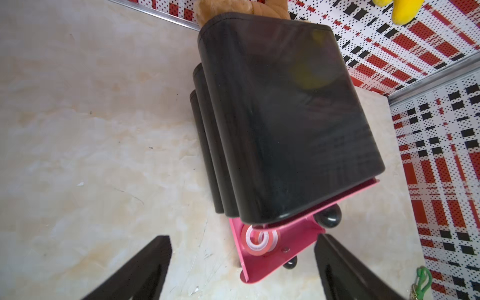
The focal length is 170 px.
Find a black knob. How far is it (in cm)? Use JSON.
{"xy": [327, 218], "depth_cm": 18.3}
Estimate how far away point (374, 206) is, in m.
0.44
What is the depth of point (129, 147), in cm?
27.0
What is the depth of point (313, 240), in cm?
29.9
